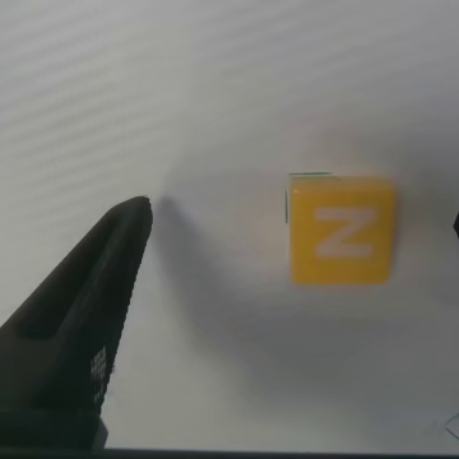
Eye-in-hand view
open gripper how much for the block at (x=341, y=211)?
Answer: Close to 29 mm.
